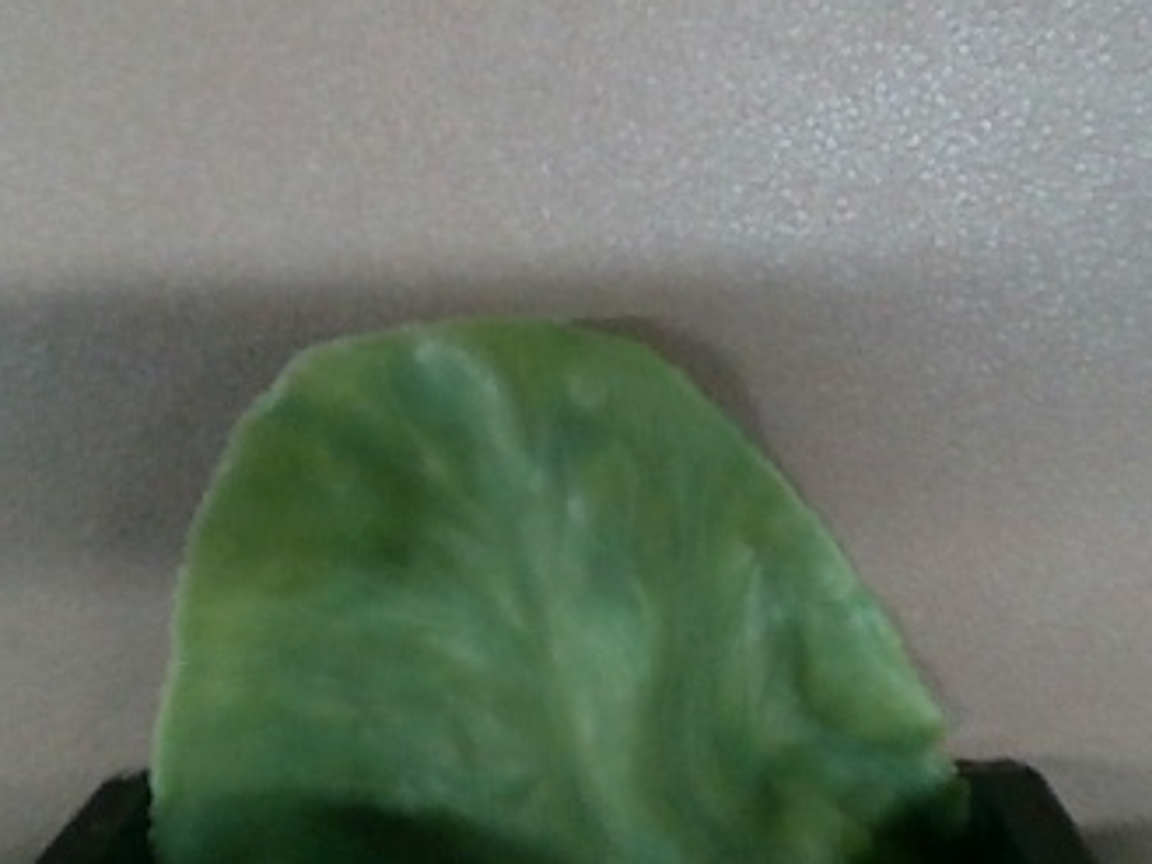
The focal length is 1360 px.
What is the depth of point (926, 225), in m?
0.139
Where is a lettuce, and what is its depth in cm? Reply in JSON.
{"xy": [561, 795], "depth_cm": 12.6}
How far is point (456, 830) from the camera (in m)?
0.126
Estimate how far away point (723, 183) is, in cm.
13.9
